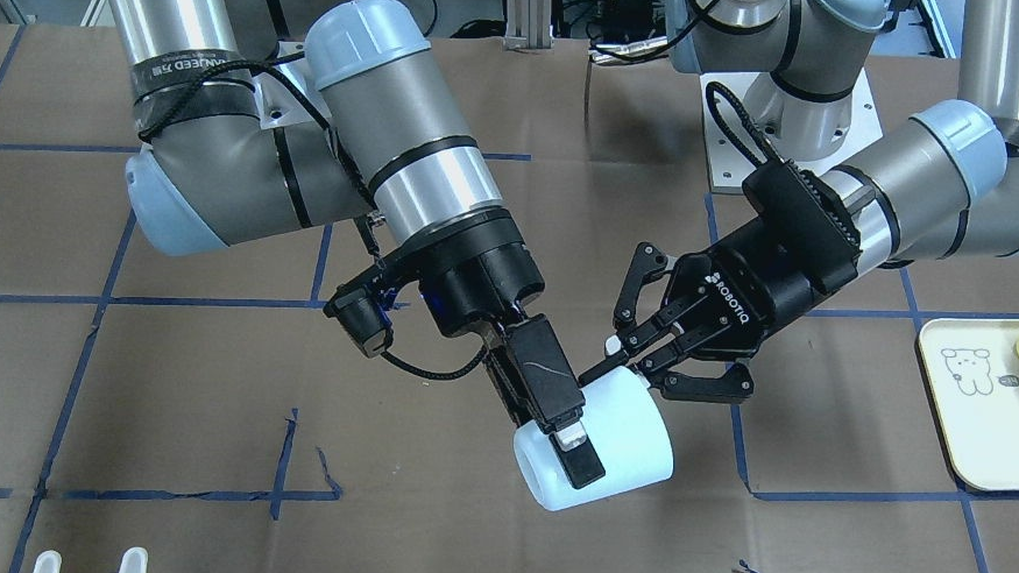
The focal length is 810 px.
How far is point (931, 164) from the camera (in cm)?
54.3
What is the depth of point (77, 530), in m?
0.810
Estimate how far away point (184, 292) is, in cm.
95.5
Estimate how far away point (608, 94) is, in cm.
113.9
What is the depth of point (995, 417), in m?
0.924
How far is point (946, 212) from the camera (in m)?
0.561
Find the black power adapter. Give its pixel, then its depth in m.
(632, 11), 2.210 m
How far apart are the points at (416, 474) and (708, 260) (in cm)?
44.4
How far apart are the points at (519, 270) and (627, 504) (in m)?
0.410
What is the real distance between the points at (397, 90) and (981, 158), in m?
0.388
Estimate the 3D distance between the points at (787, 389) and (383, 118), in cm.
59.5
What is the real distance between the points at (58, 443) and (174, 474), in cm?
13.3
